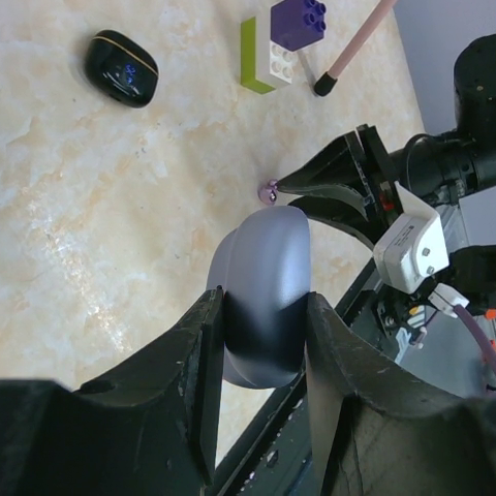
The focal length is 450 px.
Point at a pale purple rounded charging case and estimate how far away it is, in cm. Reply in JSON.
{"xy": [264, 277], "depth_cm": 13.5}
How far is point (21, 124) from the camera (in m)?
0.28
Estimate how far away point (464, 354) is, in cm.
87.5
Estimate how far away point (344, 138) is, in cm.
38.6
